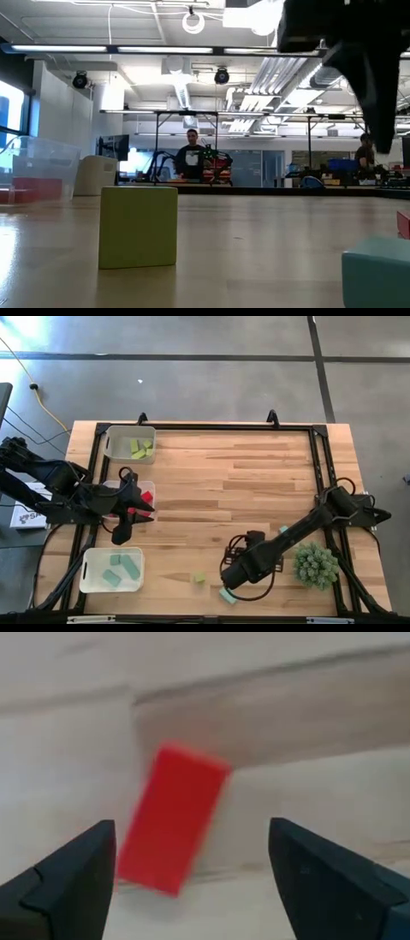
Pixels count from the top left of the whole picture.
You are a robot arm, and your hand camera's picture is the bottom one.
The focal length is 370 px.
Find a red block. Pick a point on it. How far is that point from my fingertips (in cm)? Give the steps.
Where the fingertips would meet: pixel (197, 833), depth ≈ 10.9 cm
Red block: pixel (171, 818), depth ≈ 15.0 cm
Forward = object depth − fingertip depth = 15.0 − 10.9 = 4.1 cm
Right of the fingertips ≈ -0.6 cm
Down from the fingertips ≈ 0.1 cm
Total distance = √(forward² + right² + down²) = √(4.1² + (-0.6)² + 0.1²) = 4.1 cm
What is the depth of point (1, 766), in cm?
16.1
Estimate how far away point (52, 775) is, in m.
0.162
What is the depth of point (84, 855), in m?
0.081
